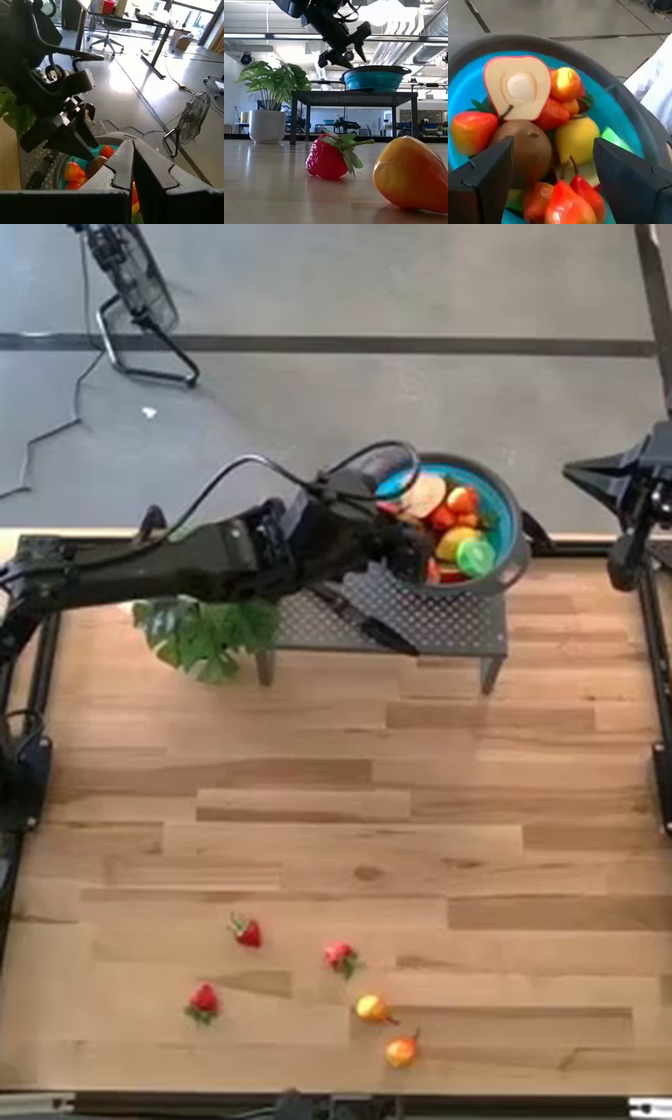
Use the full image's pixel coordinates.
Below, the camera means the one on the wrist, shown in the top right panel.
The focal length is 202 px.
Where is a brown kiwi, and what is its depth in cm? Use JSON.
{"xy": [524, 146], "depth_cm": 13.7}
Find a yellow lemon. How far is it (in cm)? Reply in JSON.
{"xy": [580, 137], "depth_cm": 17.8}
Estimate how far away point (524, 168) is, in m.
0.138
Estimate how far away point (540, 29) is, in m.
2.538
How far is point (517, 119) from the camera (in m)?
0.156
